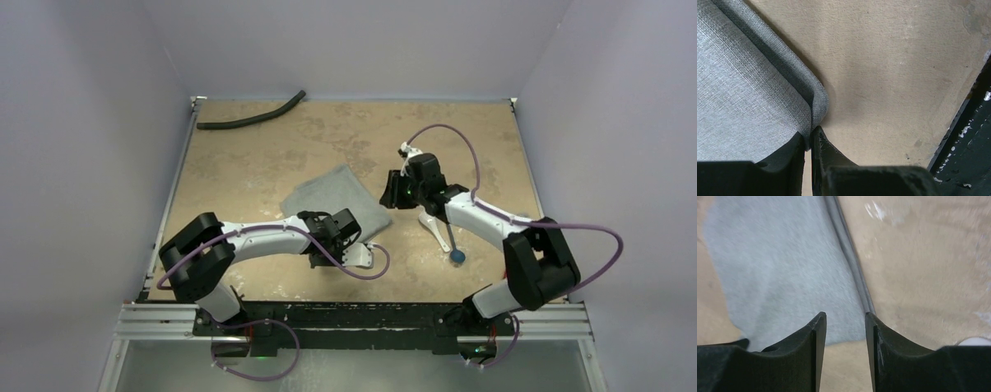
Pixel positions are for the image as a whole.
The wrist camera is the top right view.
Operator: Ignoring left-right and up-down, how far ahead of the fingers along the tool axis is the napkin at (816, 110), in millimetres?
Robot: 7
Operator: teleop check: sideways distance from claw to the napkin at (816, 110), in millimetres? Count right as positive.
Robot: 5
